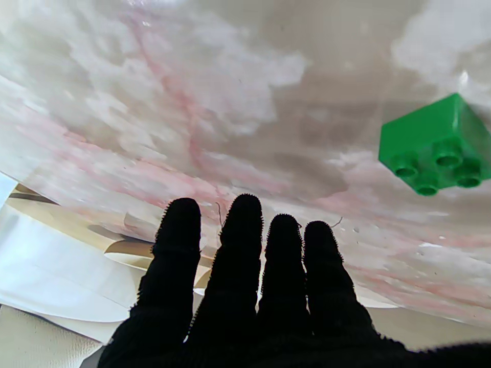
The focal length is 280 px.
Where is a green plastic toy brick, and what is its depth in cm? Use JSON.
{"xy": [437, 146], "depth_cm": 10.0}
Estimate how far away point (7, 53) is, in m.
0.157
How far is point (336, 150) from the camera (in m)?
0.152
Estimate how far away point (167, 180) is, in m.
0.262
